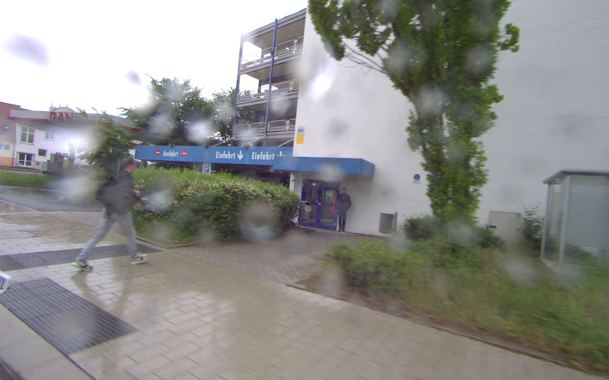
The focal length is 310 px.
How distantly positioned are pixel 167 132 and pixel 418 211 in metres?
21.6

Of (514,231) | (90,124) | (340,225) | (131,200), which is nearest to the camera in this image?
(131,200)

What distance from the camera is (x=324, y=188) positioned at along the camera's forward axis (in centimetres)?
1699

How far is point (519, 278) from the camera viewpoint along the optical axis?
20.0ft

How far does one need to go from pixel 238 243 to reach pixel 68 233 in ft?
11.8

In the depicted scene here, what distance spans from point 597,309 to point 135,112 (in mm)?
28051

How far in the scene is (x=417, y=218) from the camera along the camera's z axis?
11.8 m

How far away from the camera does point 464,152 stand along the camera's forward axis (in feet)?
18.5

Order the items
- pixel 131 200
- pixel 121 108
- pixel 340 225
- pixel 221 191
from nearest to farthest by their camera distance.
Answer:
pixel 131 200 → pixel 221 191 → pixel 340 225 → pixel 121 108

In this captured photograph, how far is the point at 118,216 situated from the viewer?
15.3 ft

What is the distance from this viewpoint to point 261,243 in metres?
8.15

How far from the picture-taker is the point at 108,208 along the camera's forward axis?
4409 mm

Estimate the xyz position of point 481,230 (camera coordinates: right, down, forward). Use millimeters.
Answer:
(5837, 1017, 10379)

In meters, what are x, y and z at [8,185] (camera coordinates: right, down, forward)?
(-16.74, -0.74, 17.62)

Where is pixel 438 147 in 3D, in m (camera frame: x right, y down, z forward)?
(2.69, -0.99, 6.35)

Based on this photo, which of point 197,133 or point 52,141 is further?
point 52,141

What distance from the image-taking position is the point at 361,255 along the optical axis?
18.3 feet

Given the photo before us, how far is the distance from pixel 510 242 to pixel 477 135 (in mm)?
6418

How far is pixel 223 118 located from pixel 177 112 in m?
4.61

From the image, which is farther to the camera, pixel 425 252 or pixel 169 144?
pixel 169 144

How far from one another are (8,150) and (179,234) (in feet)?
197

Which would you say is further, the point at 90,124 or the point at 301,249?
the point at 90,124

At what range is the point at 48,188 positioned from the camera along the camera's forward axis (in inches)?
734
